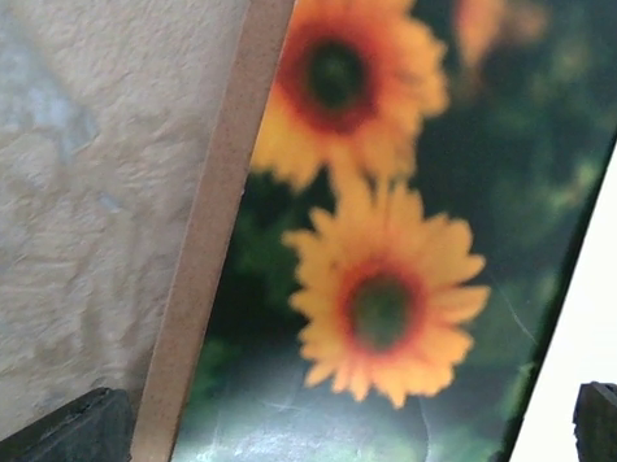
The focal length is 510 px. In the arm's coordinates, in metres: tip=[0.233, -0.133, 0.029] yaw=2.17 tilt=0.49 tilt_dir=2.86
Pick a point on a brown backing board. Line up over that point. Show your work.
Brown backing board: pixel (220, 188)
Going straight down, the gripper lands at: (325, 379)
Offset right in the image ≈ -0.021 m
Offset up in the image ≈ 0.042 m
Image right, in the arm's axes = (cos(yaw), sin(yaw)) = (cos(2.17), sin(2.17)) = (-0.564, 0.826)
Image up, in the arm's axes = (-sin(yaw), cos(yaw)) = (-0.826, -0.564)
Move = offset right * image right + offset up * image up = -0.021 * (-0.564, 0.826) + 0.042 * (-0.826, -0.564) = (-0.023, -0.041) m
New position = tip + move = (0.233, -0.133) + (-0.023, -0.041) = (0.210, -0.174) m
Distance to move = sqrt((-0.023)^2 + (-0.041)^2) = 0.047 m
Lined up before moving (within 0.02 m)? 0.047 >= 0.02, so no
